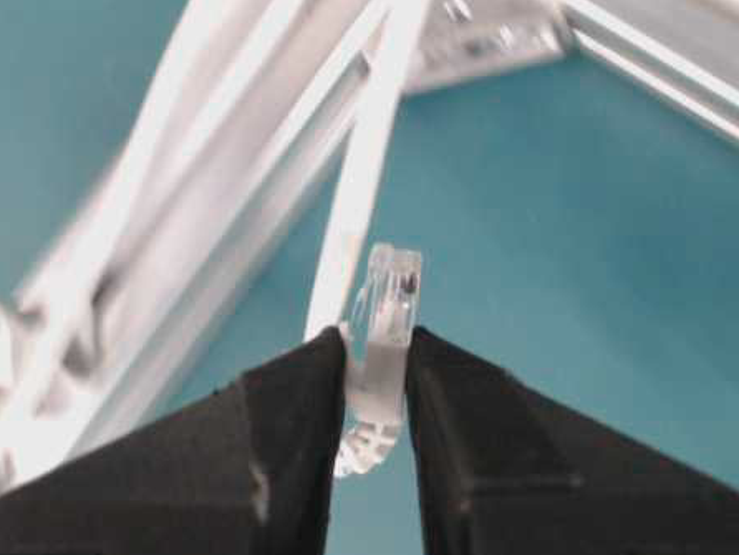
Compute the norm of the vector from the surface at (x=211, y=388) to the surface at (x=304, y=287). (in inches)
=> 1.2in
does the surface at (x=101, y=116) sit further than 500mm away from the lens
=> No
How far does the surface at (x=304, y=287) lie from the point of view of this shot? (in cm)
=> 24.1cm
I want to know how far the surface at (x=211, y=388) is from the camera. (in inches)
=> 9.6in
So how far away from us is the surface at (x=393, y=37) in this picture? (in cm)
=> 22.3cm
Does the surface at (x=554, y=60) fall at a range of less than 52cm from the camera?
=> Yes
